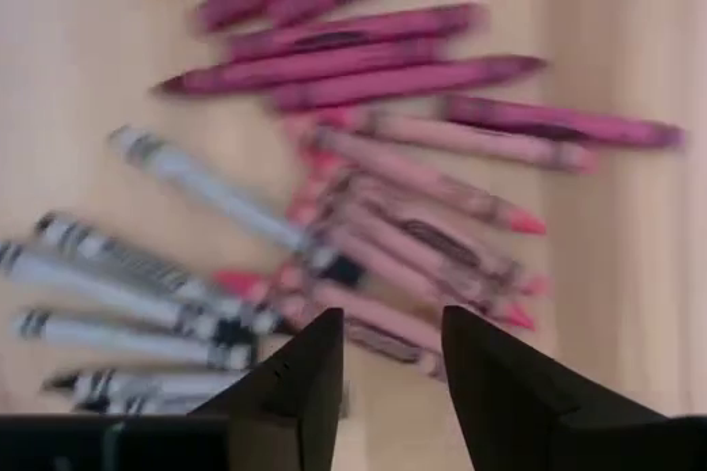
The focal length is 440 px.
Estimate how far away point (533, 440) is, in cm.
6.4
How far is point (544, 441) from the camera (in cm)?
6.1
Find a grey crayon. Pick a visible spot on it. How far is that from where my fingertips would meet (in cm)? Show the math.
Where the fingertips would meet: pixel (400, 323), depth ~ 10.9 cm
Grey crayon: pixel (50, 326), depth ~ 15.1 cm
Forward = object depth - fingertip depth = 15.1 - 10.9 = 4.2 cm
Right of the fingertips ~ -11.7 cm
Down from the fingertips ~ 0.9 cm
Total distance = sqrt(forward**2 + right**2 + down**2) = sqrt(4.2**2 + (-11.7)**2 + 0.9**2) = 12.5 cm
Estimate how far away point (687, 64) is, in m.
0.147
